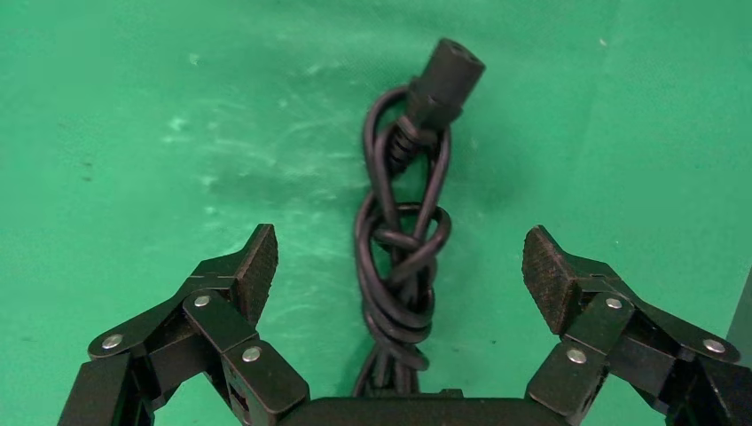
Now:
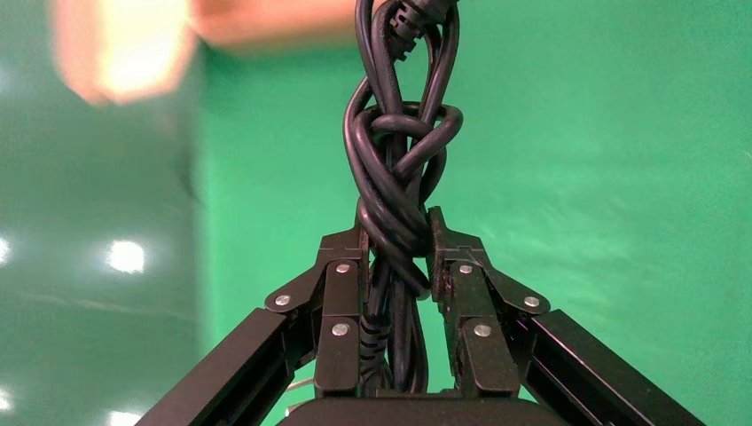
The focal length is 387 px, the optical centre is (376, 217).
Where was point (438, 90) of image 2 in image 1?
moved
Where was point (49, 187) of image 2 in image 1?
out of view
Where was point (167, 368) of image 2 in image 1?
out of view
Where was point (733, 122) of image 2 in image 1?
[610, 46]
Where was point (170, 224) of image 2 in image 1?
out of view
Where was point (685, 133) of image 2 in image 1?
[550, 52]
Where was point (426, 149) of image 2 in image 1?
moved
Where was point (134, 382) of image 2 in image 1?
out of view
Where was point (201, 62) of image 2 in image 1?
out of view
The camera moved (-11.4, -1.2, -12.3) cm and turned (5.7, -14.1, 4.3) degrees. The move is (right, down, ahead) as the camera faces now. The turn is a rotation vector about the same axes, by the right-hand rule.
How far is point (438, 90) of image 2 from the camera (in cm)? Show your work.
In image 1: it moved, so can't triangulate
Estimated depth ≈ 14.1 cm
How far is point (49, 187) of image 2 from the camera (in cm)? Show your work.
In image 1: out of view, so can't triangulate
Estimated depth ≈ 42.8 cm
